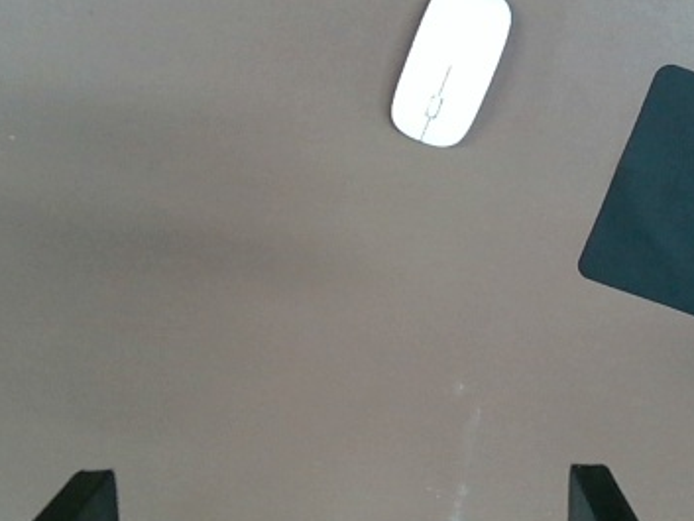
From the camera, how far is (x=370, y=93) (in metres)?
0.527

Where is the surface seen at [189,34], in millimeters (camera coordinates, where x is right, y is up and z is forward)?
(-110, 158, 527)

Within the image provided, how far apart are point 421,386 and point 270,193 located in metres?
0.184

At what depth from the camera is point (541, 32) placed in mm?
503

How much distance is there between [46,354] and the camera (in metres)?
0.608

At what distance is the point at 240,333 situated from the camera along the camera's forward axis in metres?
0.587

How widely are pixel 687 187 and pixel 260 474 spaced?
389 millimetres

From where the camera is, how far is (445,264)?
55.6cm

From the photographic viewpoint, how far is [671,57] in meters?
0.498

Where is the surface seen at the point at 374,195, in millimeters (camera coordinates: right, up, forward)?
(20, 47, 547)

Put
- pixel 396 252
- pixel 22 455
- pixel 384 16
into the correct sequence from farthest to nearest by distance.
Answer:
pixel 22 455 > pixel 396 252 > pixel 384 16

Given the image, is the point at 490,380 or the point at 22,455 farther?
the point at 22,455

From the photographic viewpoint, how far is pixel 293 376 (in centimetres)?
59.3

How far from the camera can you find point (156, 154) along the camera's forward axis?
1.817ft

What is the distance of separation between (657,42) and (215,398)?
0.416 m

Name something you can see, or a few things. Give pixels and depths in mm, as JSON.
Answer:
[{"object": "white oval mouse", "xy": [451, 63], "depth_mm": 506}]

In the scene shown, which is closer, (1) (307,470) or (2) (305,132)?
(2) (305,132)

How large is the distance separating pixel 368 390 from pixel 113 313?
202 mm
